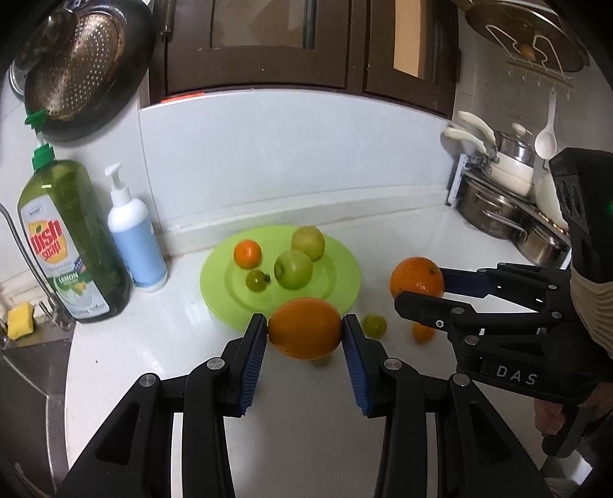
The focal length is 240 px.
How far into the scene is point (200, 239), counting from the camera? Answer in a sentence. Seen from the camera, point (200, 239) lies at a depth of 36.6cm.
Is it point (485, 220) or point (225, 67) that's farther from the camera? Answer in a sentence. Between point (485, 220) and point (225, 67), the one lying at greater depth is point (485, 220).
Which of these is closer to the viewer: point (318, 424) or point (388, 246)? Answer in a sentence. When point (318, 424) and point (388, 246) are compared by distance to the camera, the closer is point (318, 424).
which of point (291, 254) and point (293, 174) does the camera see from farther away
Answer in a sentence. Comparing how far point (291, 254) and point (293, 174) are from the camera, the farther is point (293, 174).
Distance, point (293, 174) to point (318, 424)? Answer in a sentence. As the crow flies, point (293, 174) to point (318, 424) is 36.5cm.
